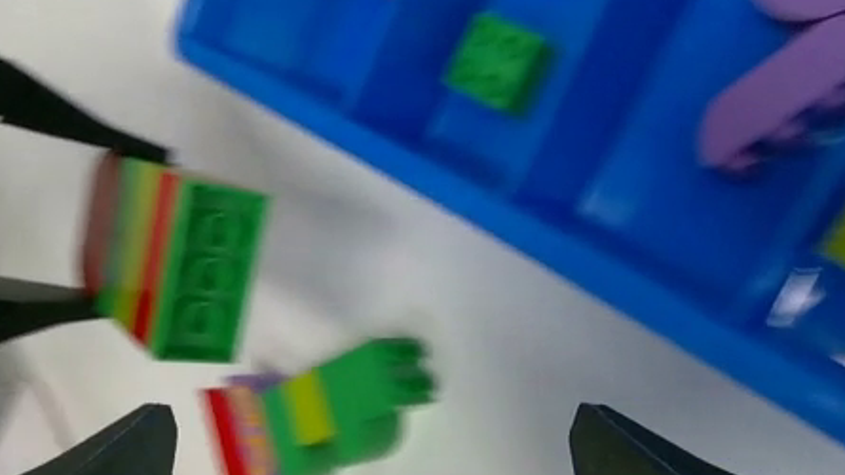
Ignoring the half of the frame that the part of the blue tray @ (593, 183) is missing from, which half remains to look at, left or right?
A. right B. left
A
Is the blue tray @ (593, 183) closer to the image's right edge than to its left edge?
A. no B. yes
B
